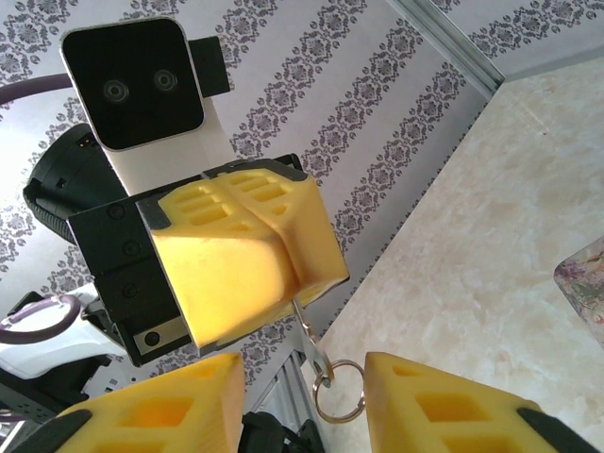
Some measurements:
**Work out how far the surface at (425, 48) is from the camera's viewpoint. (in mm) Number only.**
766

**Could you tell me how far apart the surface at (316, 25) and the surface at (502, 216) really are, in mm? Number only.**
499

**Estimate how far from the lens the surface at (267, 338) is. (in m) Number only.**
0.819

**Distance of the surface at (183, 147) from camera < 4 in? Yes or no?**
No.

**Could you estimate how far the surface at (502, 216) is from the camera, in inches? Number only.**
20.6

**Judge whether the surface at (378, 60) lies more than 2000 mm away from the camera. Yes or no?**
No.

